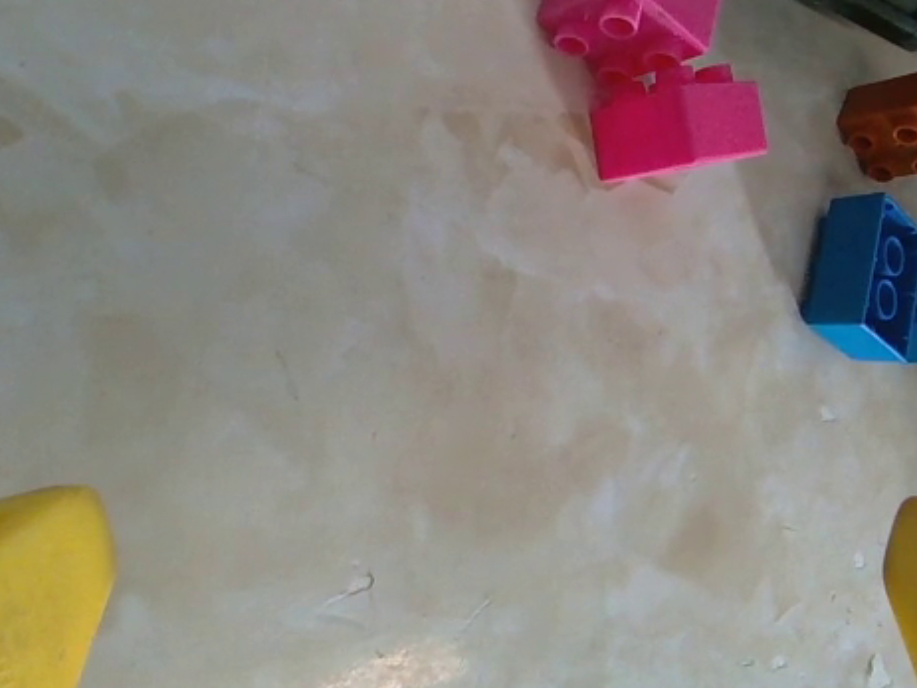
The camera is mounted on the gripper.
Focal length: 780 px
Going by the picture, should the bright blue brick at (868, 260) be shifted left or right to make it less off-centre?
Left

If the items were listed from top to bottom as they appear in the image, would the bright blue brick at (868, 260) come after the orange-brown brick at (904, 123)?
Yes

